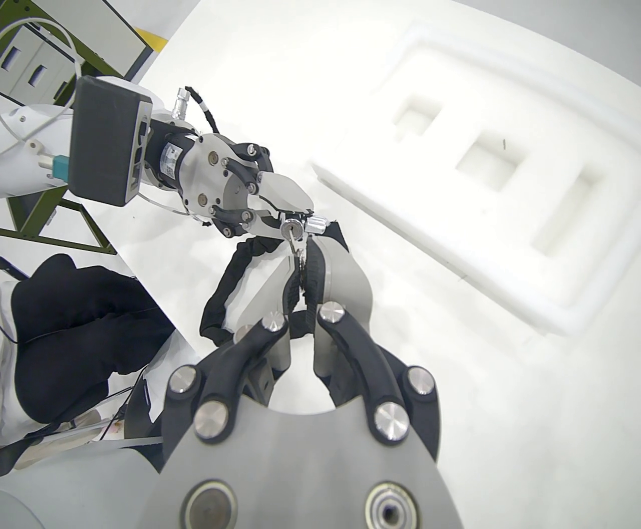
Depth difference? the point at (314,38) vs. the point at (324,501). A rough figure will do. Tell me briefly.
Answer:
That's about 30 centimeters.
Tell me: the point at (108,317) or the point at (188,178), which is nearer the camera? Tell me briefly.
Answer:
The point at (188,178) is closer.
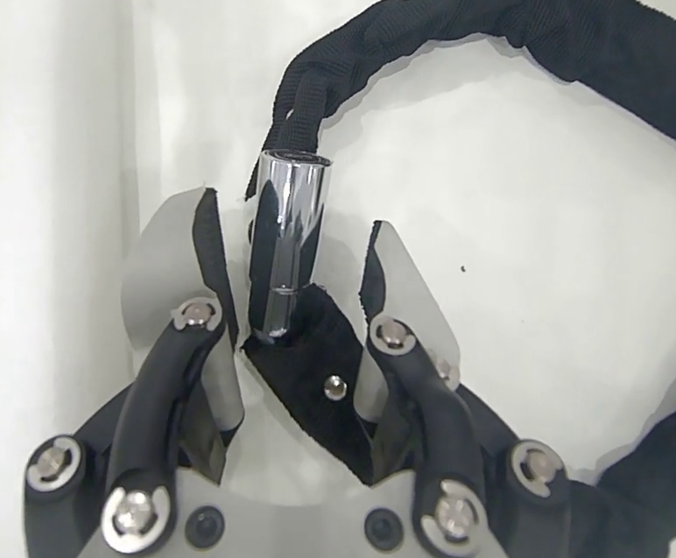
Depth difference? the point at (640,201) vs. the point at (2,376). A rough figure will do. Tell me briefly.
Answer:
That's about 7 centimeters.
Tell me: the point at (526,406) or the point at (344,415), which is nearer the camera? Tell me briefly.
Answer:
The point at (344,415) is closer.
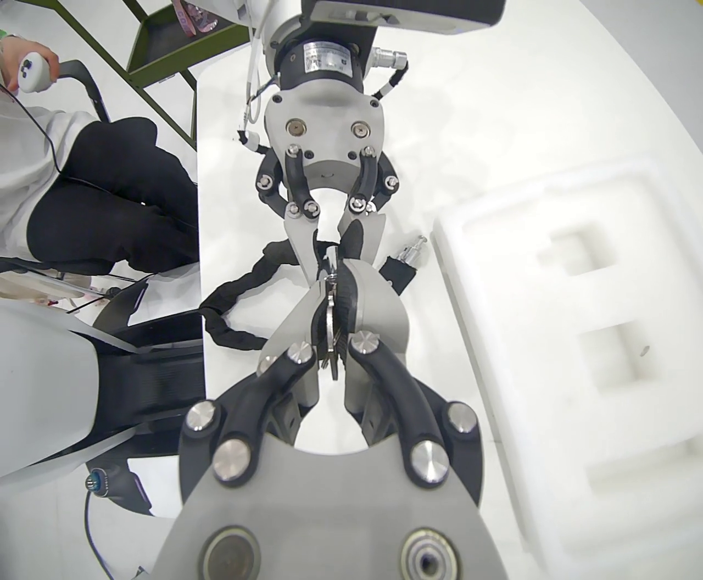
Depth difference? the point at (68,332) vs. the point at (311,308). A rough figure will do. Tell me briefly.
Answer:
That's about 25 centimeters.
Tell me: the point at (137,557) or the point at (187,539), which is nearer the camera? Tell me briefly.
Answer:
The point at (187,539) is closer.
